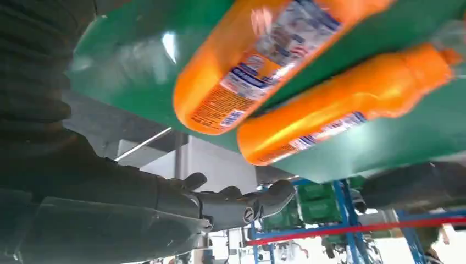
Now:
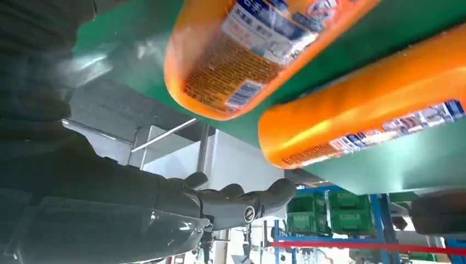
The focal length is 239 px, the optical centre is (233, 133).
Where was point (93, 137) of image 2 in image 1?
hidden
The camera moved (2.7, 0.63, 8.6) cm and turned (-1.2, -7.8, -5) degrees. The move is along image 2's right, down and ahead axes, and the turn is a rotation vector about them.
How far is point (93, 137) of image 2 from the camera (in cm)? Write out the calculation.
Match in image 1: hidden, so can't triangulate
Depth ≈ 196.8 cm
